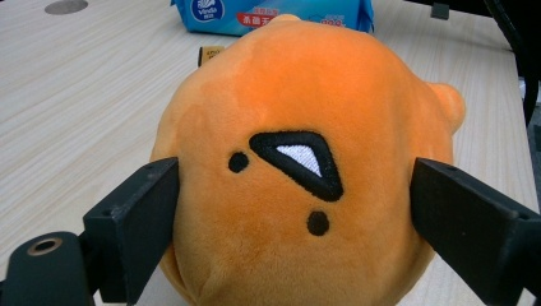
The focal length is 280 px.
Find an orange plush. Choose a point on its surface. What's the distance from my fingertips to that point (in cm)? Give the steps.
Where the fingertips would meet: pixel (294, 171), depth ≈ 11.4 cm
Orange plush: pixel (303, 119), depth ≈ 7.7 cm
Ahead = object depth − fingertip depth = 7.7 − 11.4 = -3.7 cm
Right of the fingertips ≈ -0.1 cm
Down from the fingertips ≈ -1.7 cm
Distance = √(ahead² + right² + down²) = √((-3.7)² + (-0.1)² + (-1.7)²) = 4.1 cm
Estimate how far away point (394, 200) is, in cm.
8.0
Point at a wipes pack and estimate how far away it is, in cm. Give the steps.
Position in the image: (231, 17)
Opposite edges: (181, 17), (371, 17)
Size in the image = 371 − 181 = 190 px
Physical size ≈ 19.9 cm
Depth = focal length × physical size / size in the image = 280 × 19.9 / 190 = 29.3 cm
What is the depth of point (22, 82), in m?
0.247
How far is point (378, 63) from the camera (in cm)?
8.6
